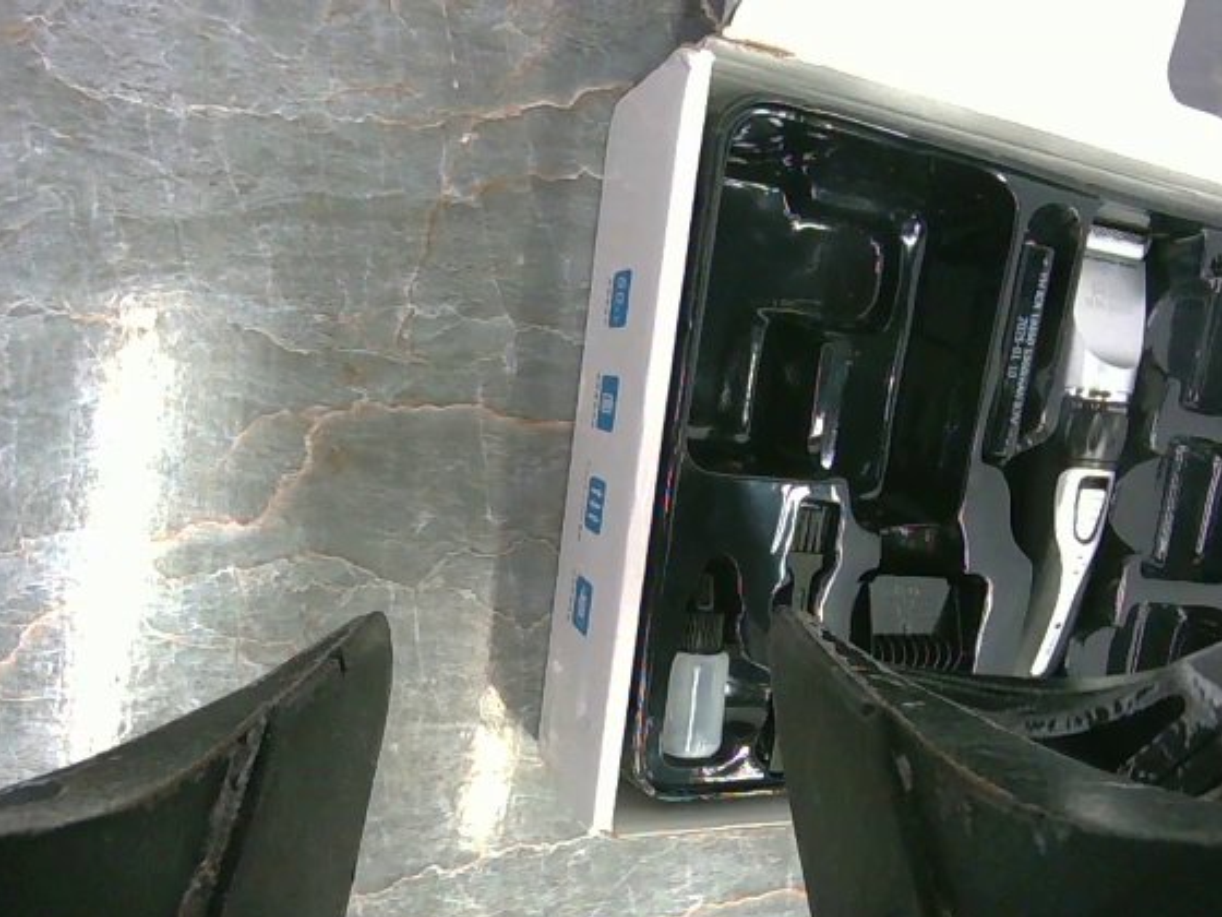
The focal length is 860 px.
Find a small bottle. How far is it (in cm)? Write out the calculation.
Position in the image: (695, 710)
Edges: (688, 758), (713, 580)
Size in the image = sqrt((713 - 688)^2 + (758 - 580)^2) = 180 px
True size ≈ 5.3 cm
Distance from the camera = focal length * true size / size in the image = 860 * 5.3 / 180 = 25.3 cm
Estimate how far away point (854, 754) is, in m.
0.10
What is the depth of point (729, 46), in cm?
20.5
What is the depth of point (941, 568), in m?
0.28
